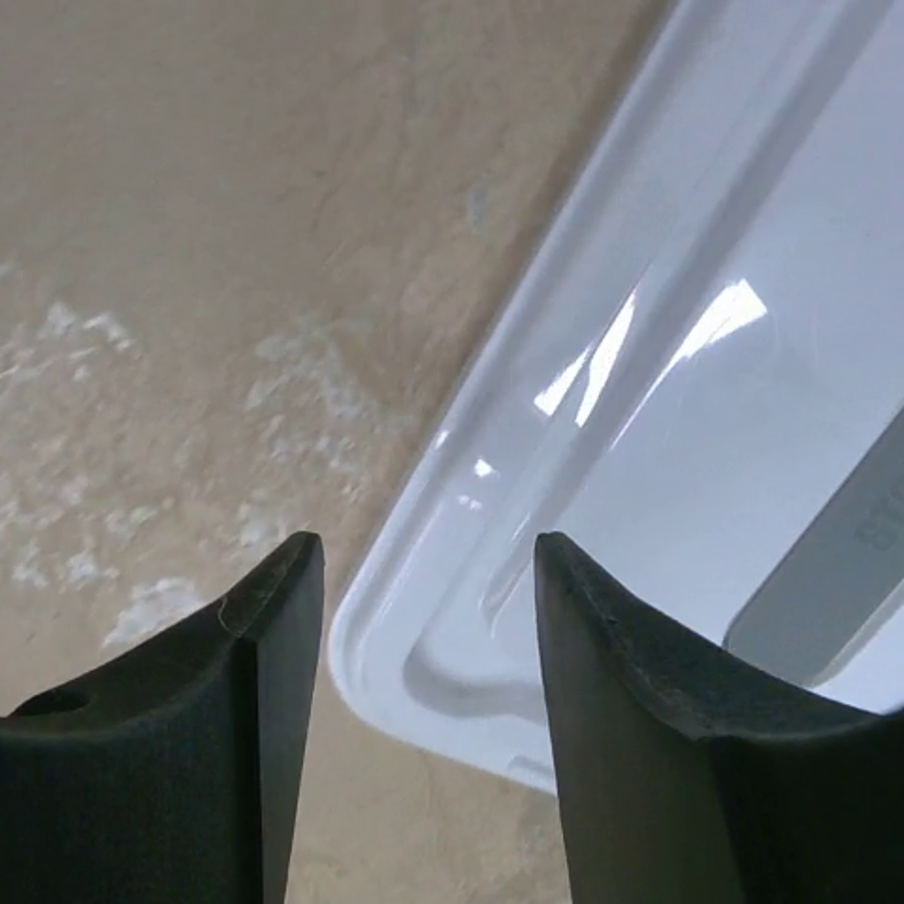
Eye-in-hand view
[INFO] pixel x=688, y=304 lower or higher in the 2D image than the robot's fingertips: higher
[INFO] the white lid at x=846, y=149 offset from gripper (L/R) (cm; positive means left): -8.5
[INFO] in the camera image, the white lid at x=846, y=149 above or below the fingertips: above
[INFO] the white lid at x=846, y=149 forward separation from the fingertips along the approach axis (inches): 2.8
